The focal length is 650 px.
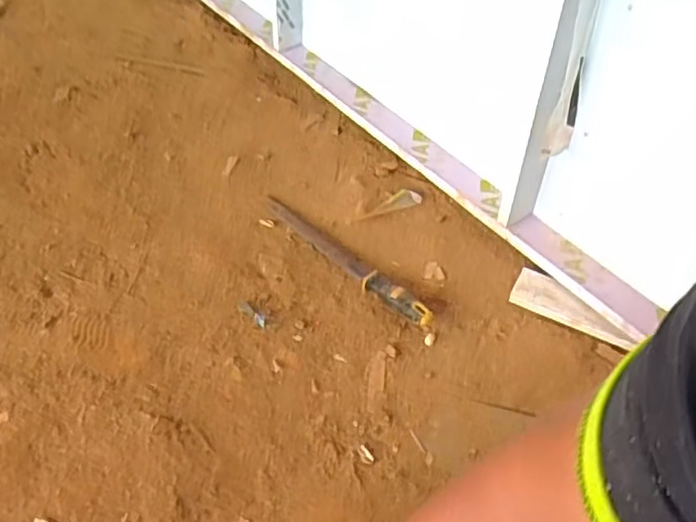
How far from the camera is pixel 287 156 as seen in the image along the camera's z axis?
111.4cm

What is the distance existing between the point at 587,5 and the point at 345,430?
578 millimetres

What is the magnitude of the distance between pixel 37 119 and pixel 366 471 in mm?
827

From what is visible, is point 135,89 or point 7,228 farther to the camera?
point 135,89

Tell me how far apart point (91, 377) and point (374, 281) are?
0.386m

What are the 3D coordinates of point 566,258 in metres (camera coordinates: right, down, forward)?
(0.317, -0.004, 0.941)

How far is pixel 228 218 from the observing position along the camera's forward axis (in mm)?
1001

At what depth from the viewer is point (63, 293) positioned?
0.879 m

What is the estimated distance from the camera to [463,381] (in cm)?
83.7

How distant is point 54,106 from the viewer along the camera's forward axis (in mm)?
1147

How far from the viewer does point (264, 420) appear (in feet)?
2.547

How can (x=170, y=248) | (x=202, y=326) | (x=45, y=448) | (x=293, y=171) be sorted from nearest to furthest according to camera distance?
1. (x=45, y=448)
2. (x=202, y=326)
3. (x=170, y=248)
4. (x=293, y=171)

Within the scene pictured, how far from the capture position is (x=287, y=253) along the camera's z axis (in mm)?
948

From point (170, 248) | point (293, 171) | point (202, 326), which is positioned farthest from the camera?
point (293, 171)

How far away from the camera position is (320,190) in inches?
41.64

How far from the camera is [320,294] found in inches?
36.05

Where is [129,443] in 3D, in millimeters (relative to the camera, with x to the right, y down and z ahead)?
(-248, 208, 738)

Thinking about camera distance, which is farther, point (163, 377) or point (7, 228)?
point (7, 228)

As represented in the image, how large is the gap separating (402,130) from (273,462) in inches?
23.67

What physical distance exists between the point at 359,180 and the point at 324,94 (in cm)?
21.1

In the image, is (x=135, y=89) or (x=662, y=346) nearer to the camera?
(x=662, y=346)

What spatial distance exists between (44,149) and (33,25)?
0.388 meters

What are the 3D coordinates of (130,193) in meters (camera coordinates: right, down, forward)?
(-0.342, -0.105, 1.020)
